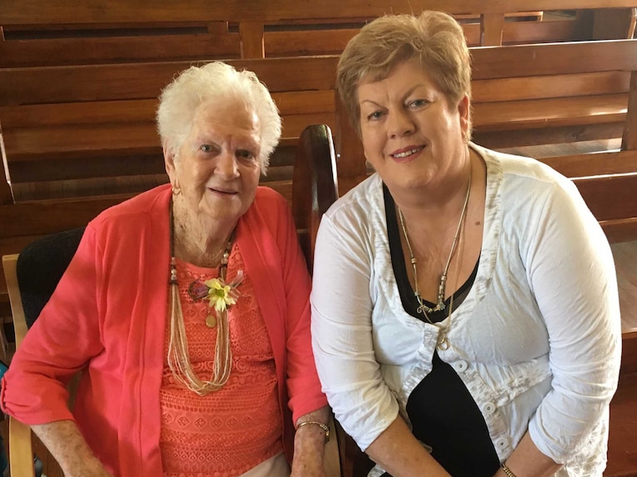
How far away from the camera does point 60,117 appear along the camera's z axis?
2.81 meters

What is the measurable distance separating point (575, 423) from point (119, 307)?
2.83 ft

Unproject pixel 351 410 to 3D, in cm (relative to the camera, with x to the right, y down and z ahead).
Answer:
(6, 32, 124)

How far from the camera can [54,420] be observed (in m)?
1.26

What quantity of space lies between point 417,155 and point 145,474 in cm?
78

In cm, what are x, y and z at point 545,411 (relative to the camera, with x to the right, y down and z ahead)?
(40, 31, 118)

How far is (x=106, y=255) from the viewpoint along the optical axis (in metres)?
1.29

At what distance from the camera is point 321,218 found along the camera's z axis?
4.36 ft

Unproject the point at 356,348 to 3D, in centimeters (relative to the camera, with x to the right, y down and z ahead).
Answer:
(7, 20, 123)

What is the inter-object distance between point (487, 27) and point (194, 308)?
239 cm

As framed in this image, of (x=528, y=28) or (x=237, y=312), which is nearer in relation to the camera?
(x=237, y=312)

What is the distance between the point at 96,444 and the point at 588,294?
3.19ft

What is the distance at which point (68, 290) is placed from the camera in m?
1.28

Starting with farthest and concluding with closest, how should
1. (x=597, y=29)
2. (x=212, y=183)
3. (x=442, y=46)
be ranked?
(x=597, y=29)
(x=212, y=183)
(x=442, y=46)

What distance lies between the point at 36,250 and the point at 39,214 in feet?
2.23

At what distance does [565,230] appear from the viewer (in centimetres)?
108

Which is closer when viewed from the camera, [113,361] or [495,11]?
[113,361]

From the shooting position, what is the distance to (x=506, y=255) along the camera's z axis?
3.71 ft

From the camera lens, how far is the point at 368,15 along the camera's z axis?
311 centimetres

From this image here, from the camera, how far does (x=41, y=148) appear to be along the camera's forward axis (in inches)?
104

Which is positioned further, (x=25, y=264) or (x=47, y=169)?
(x=47, y=169)

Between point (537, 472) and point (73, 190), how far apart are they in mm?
2437

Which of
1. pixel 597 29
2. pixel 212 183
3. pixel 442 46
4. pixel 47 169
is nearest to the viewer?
pixel 442 46
